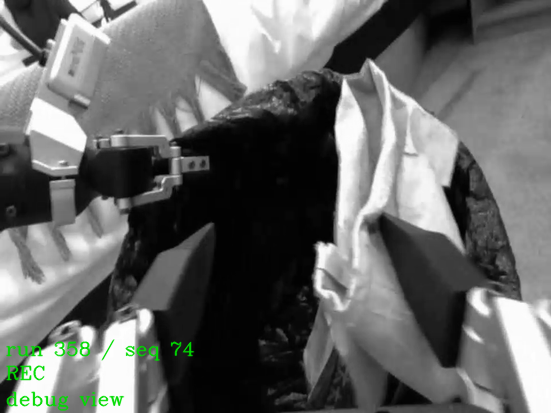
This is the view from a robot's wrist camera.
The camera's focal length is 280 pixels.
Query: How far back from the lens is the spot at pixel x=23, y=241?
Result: around 45.6 cm
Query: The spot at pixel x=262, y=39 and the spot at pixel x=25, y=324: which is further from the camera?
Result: the spot at pixel x=262, y=39
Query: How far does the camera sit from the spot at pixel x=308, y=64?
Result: around 72.1 cm
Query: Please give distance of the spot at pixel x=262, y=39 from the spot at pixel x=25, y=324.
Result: around 59.9 cm
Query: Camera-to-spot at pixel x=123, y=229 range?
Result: around 53.7 cm
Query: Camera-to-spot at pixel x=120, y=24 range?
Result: around 51.1 cm
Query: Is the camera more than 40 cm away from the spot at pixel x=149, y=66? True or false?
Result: true
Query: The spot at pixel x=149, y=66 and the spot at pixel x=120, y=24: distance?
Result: around 7.1 cm
